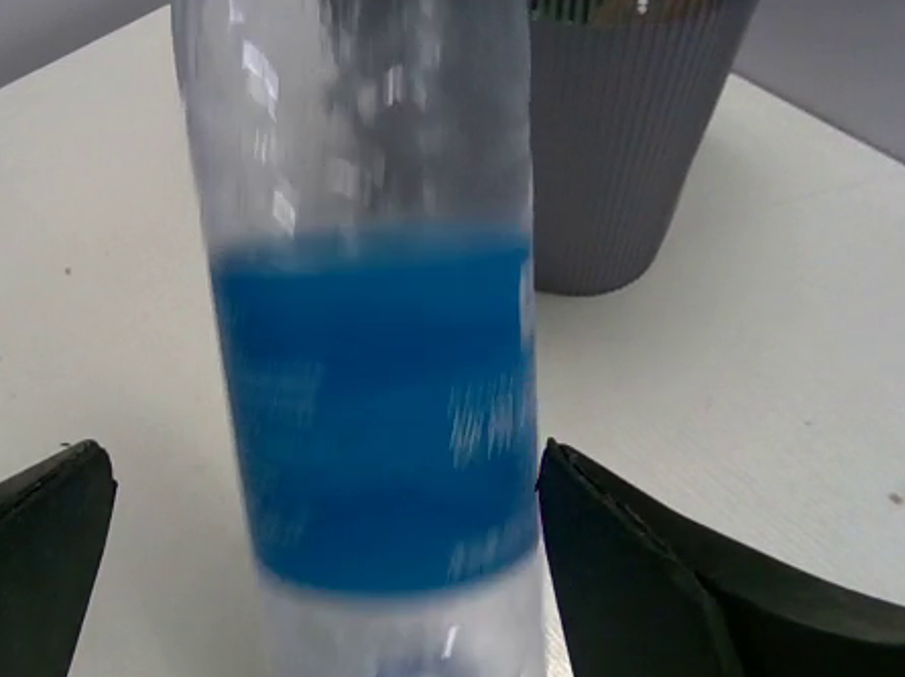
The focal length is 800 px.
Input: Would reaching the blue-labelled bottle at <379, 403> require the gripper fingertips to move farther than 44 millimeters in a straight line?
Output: No
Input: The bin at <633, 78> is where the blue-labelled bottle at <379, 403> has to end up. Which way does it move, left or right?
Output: Right
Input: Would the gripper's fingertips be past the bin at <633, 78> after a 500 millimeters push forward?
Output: Yes
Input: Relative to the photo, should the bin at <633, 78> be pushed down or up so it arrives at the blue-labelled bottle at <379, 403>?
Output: Down
